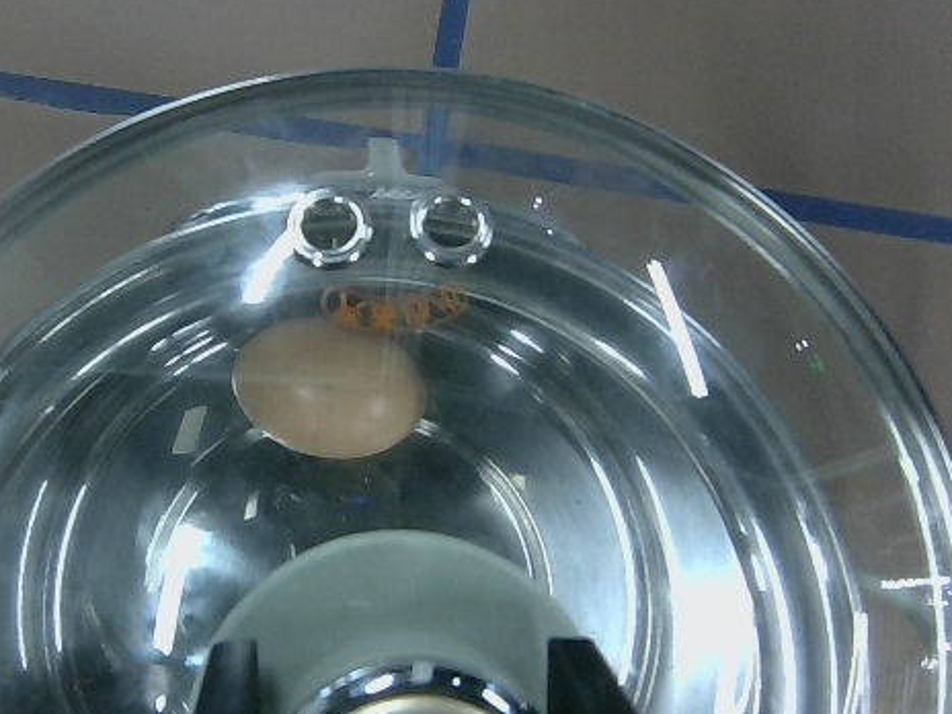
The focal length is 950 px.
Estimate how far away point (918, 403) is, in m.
0.195
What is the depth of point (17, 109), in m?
0.344
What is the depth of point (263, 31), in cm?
34.7
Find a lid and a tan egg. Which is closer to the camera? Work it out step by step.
Lid: at (616, 323), depth ≈ 24.0 cm
Tan egg: at (333, 390), depth ≈ 27.7 cm
Comparison: 24.0 < 27.7
Closer to the camera: lid
